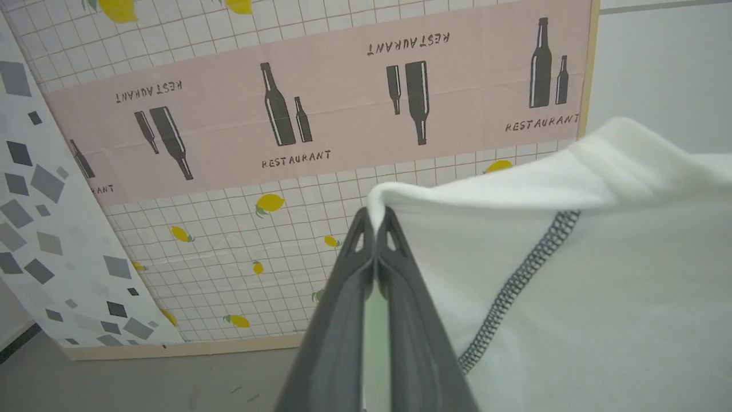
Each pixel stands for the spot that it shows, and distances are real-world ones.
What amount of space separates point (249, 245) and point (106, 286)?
1.661ft

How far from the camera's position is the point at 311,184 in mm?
705

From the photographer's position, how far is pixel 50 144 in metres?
0.653

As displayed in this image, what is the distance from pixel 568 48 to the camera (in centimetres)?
58.5

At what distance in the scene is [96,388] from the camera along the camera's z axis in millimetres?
908

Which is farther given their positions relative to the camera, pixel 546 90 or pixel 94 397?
pixel 94 397

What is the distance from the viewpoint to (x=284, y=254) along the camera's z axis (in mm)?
791

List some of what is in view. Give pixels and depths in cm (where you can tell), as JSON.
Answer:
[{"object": "zigzag stitching", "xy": [514, 286]}, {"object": "printed backdrop", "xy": [285, 114], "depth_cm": 63.8}]

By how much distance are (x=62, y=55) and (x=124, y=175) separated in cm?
28.9

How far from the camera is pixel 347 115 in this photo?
64.0 cm

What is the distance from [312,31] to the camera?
571 millimetres

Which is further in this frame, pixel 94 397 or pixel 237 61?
pixel 94 397

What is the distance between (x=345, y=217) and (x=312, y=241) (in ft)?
0.389

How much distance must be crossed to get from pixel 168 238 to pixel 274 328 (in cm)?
43.0

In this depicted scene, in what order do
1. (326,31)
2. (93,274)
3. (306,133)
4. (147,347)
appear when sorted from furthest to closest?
(147,347) → (93,274) → (306,133) → (326,31)

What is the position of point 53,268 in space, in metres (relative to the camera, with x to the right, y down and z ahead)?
(-0.966, 0.233, 0.816)

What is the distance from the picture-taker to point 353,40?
1.899ft

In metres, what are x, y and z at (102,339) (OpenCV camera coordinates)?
(-0.940, 0.522, 0.950)
